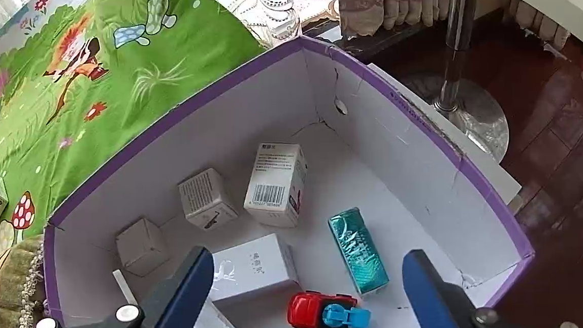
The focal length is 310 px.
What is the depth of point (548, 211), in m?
0.74
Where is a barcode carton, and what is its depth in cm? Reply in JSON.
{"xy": [280, 166], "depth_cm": 27.5}
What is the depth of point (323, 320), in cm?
21.6
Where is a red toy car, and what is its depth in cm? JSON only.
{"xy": [305, 308], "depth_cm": 22.0}
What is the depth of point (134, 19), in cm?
32.9
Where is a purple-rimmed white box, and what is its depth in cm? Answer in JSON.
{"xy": [376, 155], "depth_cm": 27.7}
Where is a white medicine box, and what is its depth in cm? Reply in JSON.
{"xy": [206, 205], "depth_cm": 26.9}
